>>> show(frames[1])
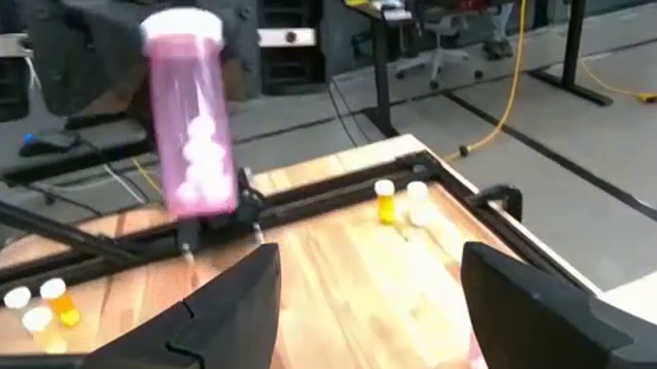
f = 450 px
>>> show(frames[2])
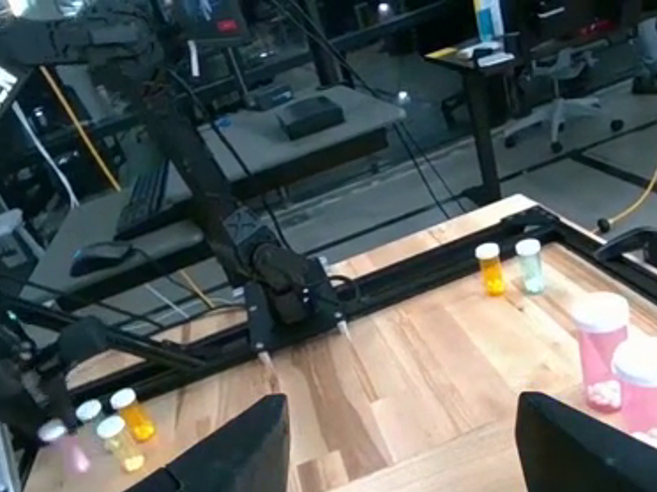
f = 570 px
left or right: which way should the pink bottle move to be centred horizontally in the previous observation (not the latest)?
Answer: Right.
